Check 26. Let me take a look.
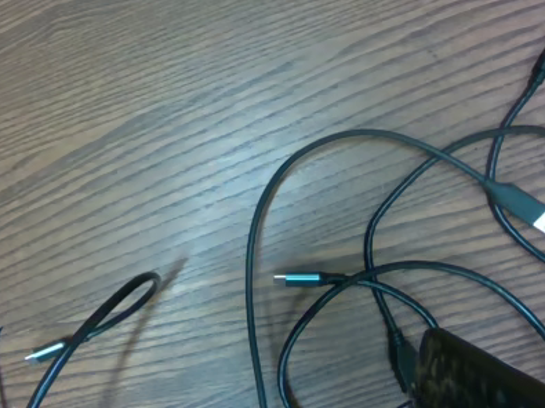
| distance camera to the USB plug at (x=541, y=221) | 283 millimetres. |
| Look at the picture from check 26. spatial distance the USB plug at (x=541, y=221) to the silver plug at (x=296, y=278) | 143 millimetres. |
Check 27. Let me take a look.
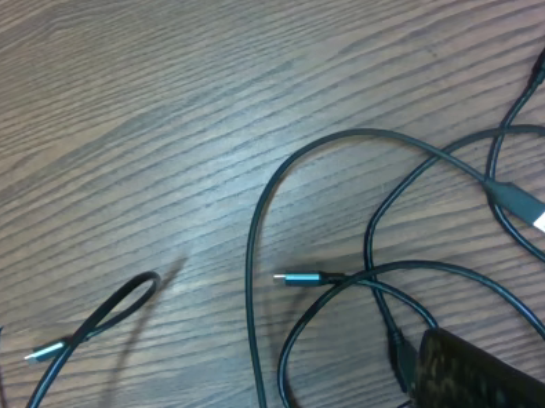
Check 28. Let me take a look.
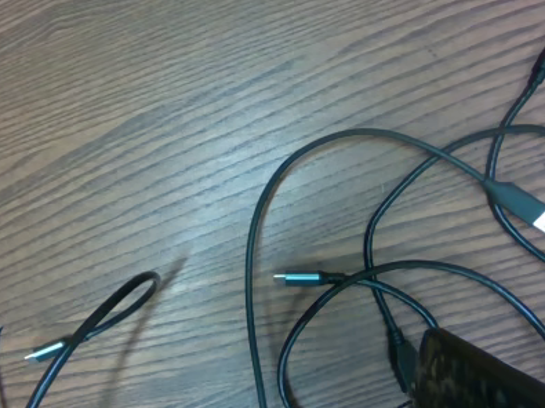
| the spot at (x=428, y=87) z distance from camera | 298 millimetres. |
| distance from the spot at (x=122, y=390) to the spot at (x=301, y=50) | 255 millimetres. |
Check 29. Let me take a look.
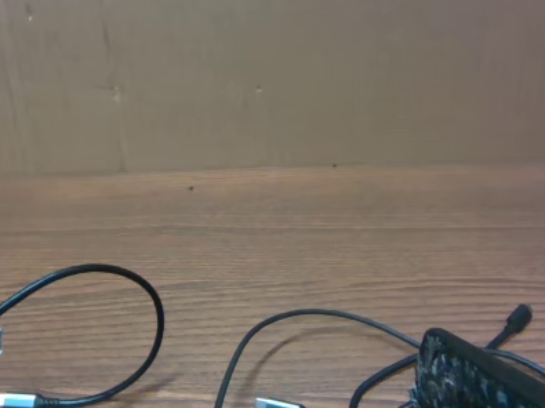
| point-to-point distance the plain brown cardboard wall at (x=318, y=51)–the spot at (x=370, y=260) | 274 millimetres. |
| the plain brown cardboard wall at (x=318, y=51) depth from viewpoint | 567 millimetres. |
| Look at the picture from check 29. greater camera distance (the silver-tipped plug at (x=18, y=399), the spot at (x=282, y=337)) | The spot at (x=282, y=337). |
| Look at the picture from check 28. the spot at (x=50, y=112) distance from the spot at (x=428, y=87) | 256 millimetres. |
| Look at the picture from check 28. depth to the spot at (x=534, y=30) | 299 millimetres. |
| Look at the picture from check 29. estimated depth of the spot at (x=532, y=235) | 485 millimetres. |
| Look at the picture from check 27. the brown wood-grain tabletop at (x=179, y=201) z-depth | 295 millimetres. |
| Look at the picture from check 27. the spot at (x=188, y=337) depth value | 291 millimetres. |
